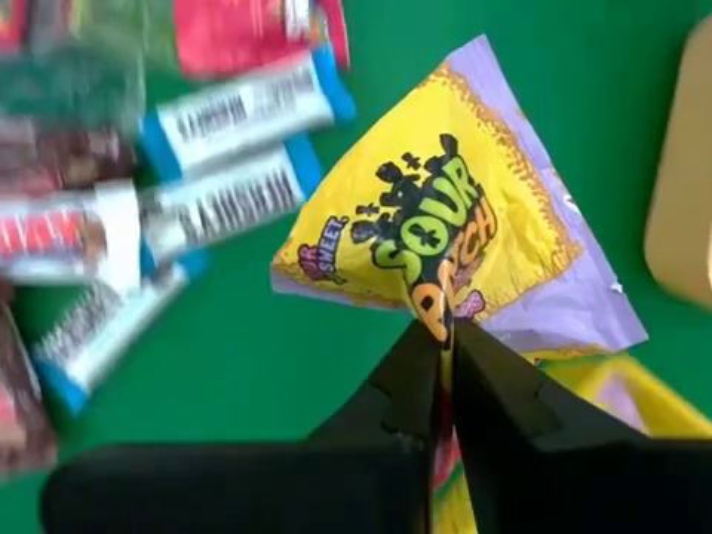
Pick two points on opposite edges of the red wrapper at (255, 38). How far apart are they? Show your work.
Actual size ≈ 7.2 cm
Endpoints: (177, 38), (346, 38)
Apparent size = 346 - 177 = 169 px
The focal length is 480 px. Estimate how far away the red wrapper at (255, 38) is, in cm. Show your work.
Depth = focal length × actual size / apparent size = 480 × 7.2 / 169 = 20.4 cm
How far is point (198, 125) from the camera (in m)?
0.207
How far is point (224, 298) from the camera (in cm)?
22.6
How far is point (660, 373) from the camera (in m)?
0.255
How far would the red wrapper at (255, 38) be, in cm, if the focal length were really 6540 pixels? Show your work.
Depth = focal length × actual size / apparent size = 6540 × 7.2 / 169 = 278.6 cm
